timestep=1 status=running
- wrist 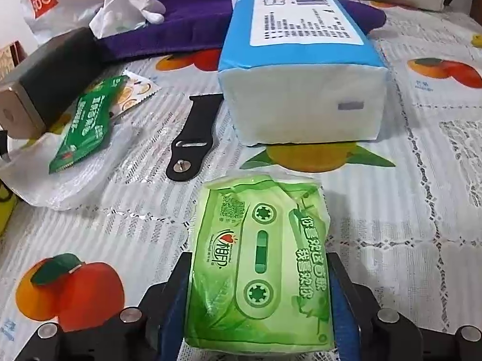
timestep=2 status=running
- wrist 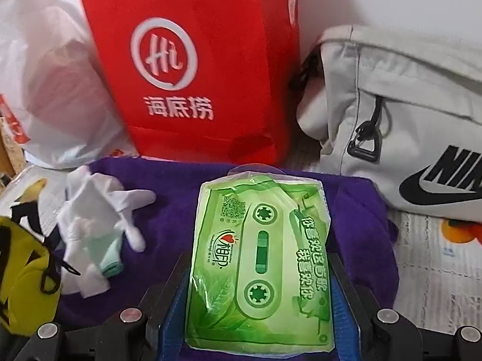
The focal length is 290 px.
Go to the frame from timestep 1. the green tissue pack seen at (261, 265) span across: 4.9 centimeters.
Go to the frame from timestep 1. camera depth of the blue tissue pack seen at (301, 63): 13.3 centimeters.
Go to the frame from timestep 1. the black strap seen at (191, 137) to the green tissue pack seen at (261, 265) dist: 11.7 centimeters.
